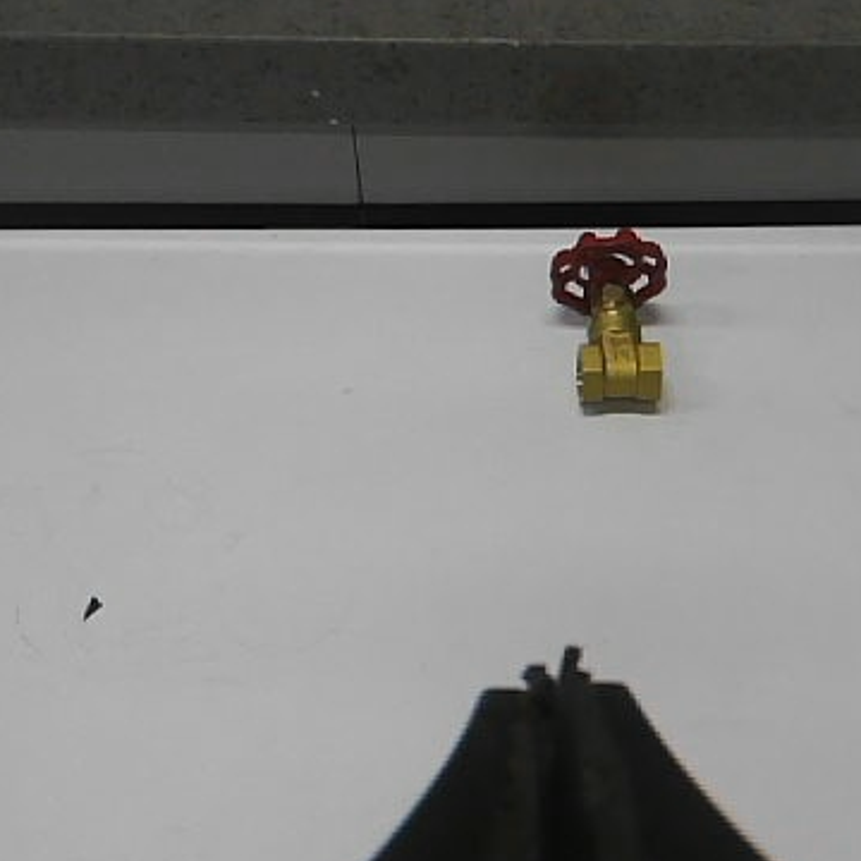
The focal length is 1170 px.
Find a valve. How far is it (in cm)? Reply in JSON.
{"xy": [611, 273], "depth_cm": 50.9}
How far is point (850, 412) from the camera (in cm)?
49.8
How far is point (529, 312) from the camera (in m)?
0.537
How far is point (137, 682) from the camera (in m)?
0.395
